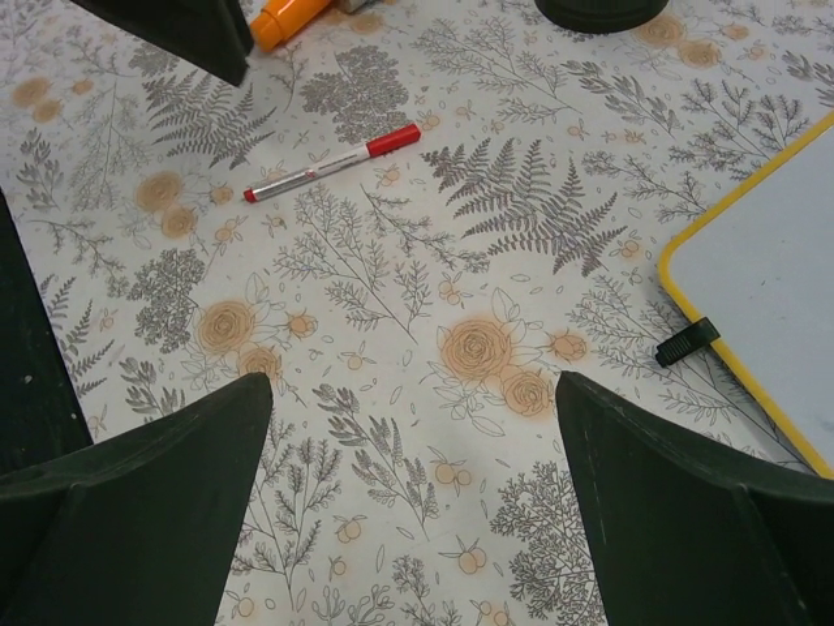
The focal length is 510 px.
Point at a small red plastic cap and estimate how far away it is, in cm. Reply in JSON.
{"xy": [407, 136], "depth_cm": 39.0}
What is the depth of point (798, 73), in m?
0.376
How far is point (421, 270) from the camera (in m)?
0.348
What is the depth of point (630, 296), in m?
0.320
